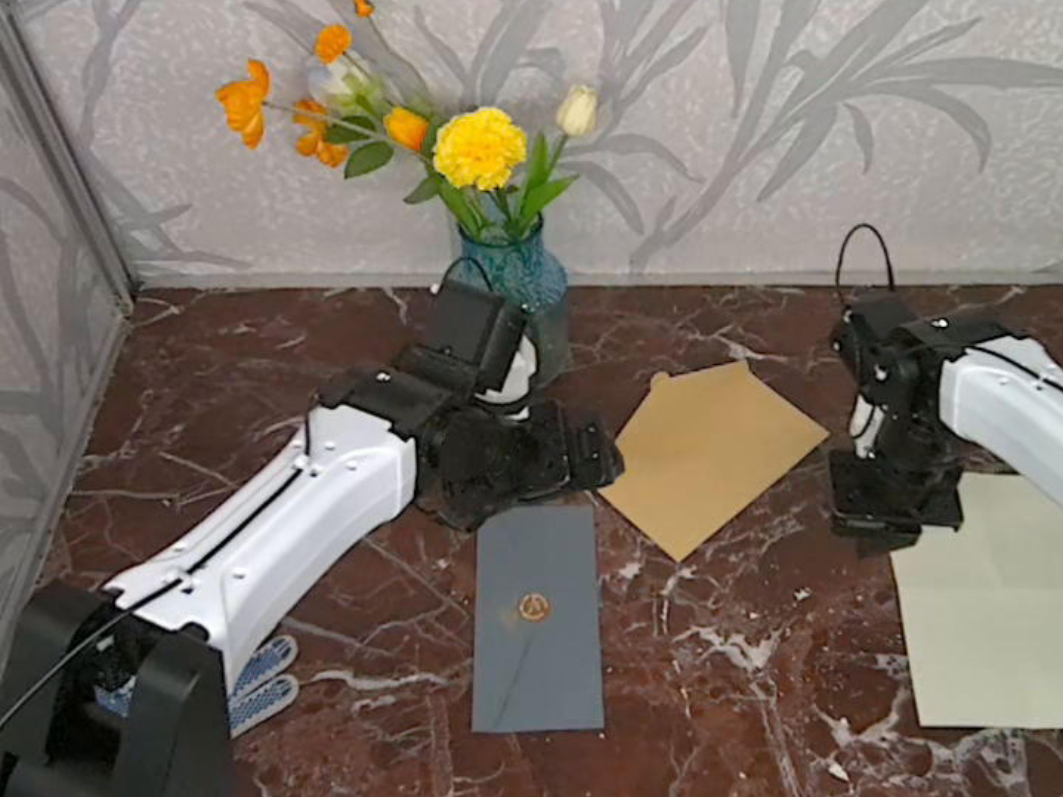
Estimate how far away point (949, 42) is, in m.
1.050
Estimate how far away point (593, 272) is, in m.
1.271
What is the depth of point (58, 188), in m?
1.119
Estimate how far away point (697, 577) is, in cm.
99.5
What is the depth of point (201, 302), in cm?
123.2
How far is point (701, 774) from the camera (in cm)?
88.0
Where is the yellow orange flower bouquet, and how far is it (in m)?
(349, 107), 1.029 m
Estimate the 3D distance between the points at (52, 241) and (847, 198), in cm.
84.8
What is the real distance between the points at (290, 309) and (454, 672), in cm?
48.4
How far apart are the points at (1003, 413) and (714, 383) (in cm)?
50.2
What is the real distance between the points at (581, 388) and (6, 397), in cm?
56.3
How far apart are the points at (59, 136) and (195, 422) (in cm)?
31.2
